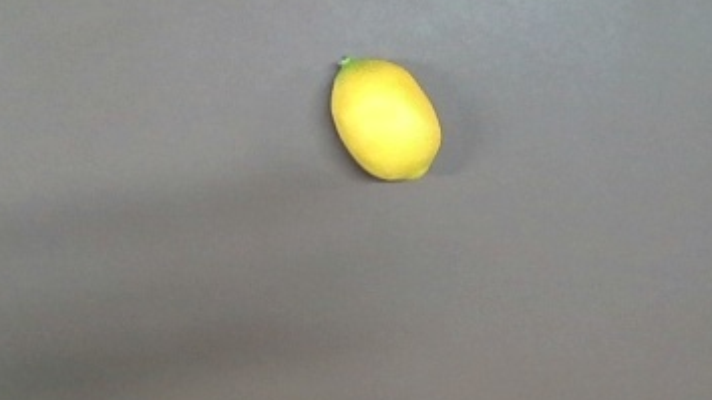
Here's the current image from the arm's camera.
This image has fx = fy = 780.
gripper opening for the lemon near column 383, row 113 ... 6.7cm
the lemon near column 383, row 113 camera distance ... 50.0cm
